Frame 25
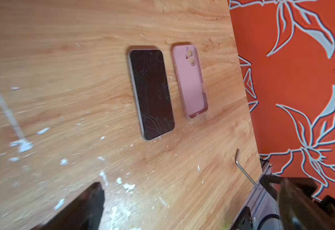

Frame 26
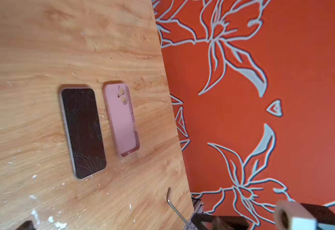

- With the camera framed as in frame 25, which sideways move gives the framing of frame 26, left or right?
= right
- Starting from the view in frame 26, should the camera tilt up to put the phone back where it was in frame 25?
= no
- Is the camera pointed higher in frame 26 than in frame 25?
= yes
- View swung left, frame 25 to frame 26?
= no
